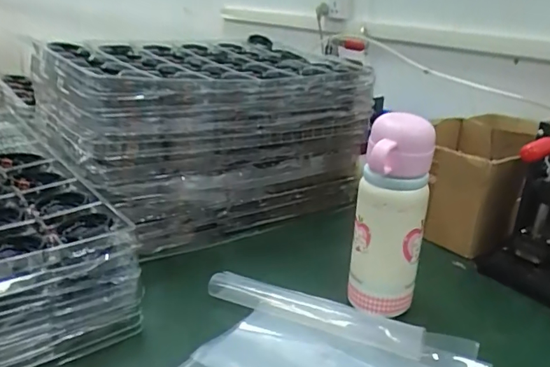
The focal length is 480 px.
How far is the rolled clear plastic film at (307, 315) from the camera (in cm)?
49.7
